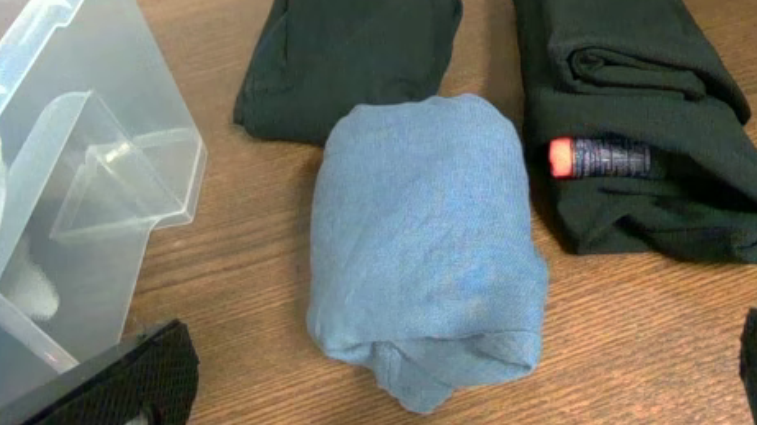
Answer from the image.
Is the arm lined up on the dark cloth at x=624, y=74, give or take 3.8 cm?
Answer:
No.
I need the approach-axis distance from the fingertips to the light-blue cloth at x=427, y=294. Roughly is fine. Answer in a sentence.
Answer:
In the gripper's forward direction, the gap from the tips to the light-blue cloth at x=427, y=294 measures 7 cm.
Along the approach direction, how far is the dark cloth at x=624, y=74 past the fingertips? Roughly is fine. Answer in a sentence.
Answer:
For the fingertips to be even with the dark cloth at x=624, y=74, the arm must advance 18 cm.
